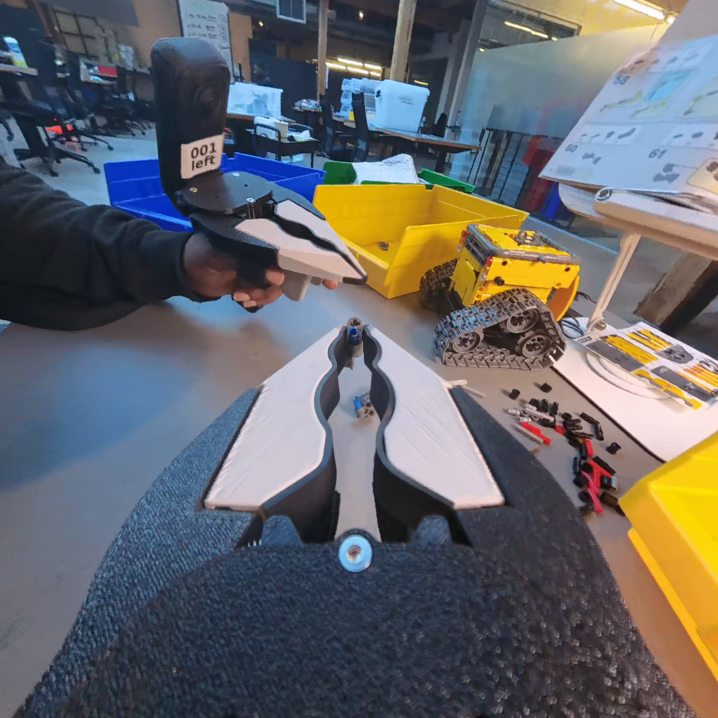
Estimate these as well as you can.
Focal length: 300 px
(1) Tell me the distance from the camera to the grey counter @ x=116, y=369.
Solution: 26.5 centimeters
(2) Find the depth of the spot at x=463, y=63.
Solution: 498.0 centimeters
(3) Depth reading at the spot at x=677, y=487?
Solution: 17.3 centimeters
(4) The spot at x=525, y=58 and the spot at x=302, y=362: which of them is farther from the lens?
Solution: The spot at x=525, y=58
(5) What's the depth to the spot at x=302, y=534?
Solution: 17.9 centimeters
